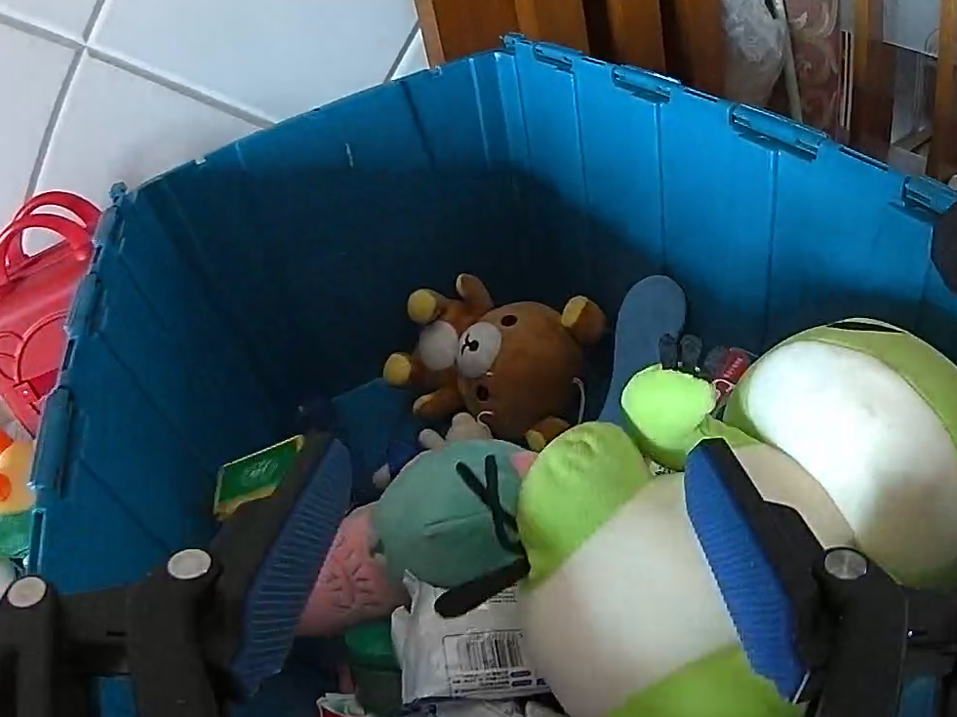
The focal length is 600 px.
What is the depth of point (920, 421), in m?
0.17
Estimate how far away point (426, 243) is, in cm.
59.3
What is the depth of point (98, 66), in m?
0.59
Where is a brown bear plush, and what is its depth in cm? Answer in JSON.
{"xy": [515, 366], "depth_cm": 49.9}
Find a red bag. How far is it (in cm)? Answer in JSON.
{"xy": [17, 335], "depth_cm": 49.4}
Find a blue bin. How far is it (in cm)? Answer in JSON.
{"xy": [250, 282], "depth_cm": 53.5}
